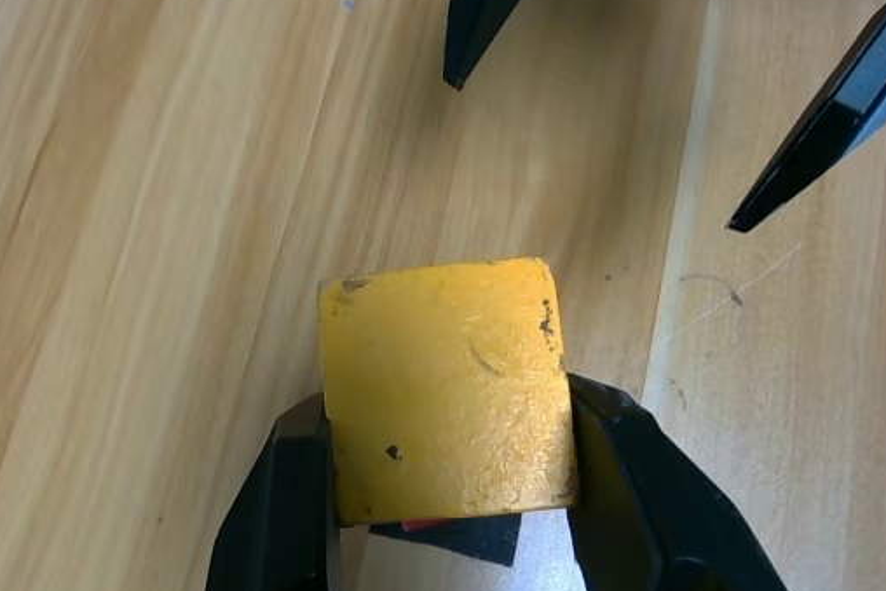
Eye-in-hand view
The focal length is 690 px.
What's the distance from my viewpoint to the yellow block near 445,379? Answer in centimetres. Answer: The depth is 11.1 cm.
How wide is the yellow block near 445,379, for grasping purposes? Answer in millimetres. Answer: roughly 38 mm
